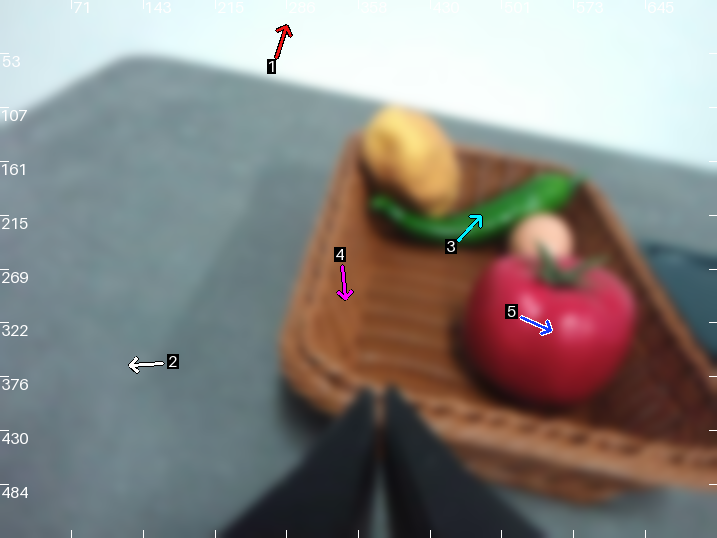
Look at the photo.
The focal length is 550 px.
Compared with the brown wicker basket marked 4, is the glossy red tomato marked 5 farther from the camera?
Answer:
Nope.
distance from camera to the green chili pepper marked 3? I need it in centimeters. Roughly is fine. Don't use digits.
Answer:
Forty centimetres.
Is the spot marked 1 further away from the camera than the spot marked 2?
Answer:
Yep.
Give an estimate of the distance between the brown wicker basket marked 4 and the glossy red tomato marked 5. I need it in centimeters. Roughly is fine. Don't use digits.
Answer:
Eleven centimetres.
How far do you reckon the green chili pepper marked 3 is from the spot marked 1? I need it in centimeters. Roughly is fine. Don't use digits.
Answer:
Forty-one centimetres.
